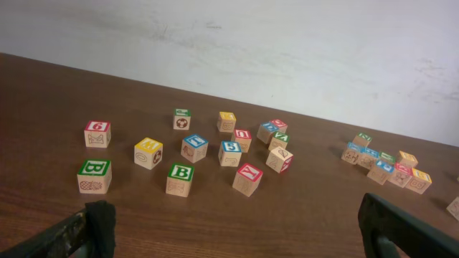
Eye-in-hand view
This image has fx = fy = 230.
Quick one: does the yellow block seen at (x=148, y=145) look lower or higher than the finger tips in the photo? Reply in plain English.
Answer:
The yellow block seen at (x=148, y=145) is higher in the photo.
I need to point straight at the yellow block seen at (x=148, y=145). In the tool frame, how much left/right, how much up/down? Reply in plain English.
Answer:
Shift 4.7 in left and 3.9 in down.
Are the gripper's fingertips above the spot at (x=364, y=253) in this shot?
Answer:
Yes.
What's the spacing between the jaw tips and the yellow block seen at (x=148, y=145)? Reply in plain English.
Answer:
Distance is 10.7 in.
